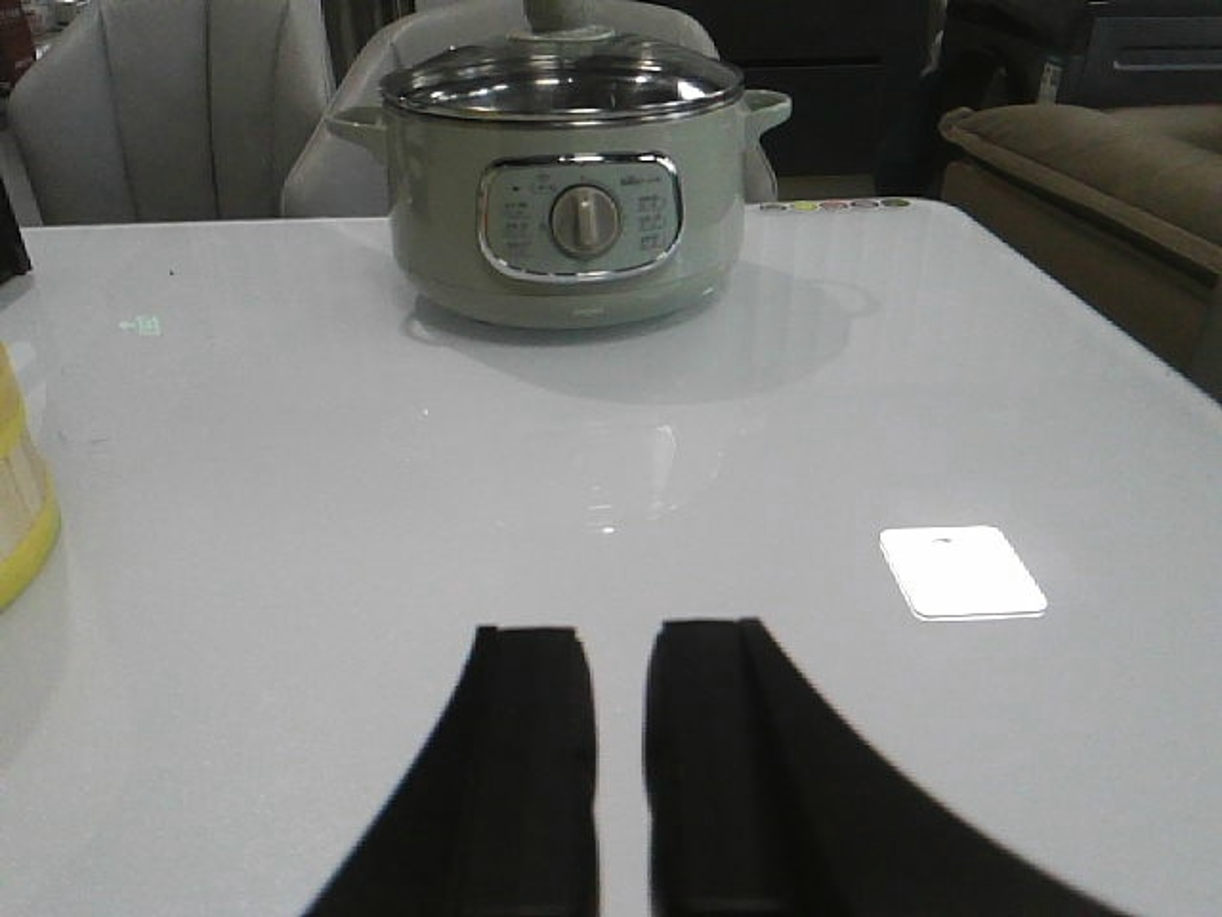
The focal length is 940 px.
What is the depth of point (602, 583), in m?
0.393
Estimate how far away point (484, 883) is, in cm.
7.3
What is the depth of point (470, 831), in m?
0.079
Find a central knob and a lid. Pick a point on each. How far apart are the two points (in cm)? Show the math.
Central knob: at (583, 211), depth ≈ 54.0 cm
Lid: at (673, 86), depth ≈ 58.6 cm
Offset across the image ≈ 10.3 cm
Depth offset = 58.6 - 54.0 = 4.6 cm
Total distance = √(offset across the image² + depth offset²) = √(10.3² + 4.6²) = 11.3 cm
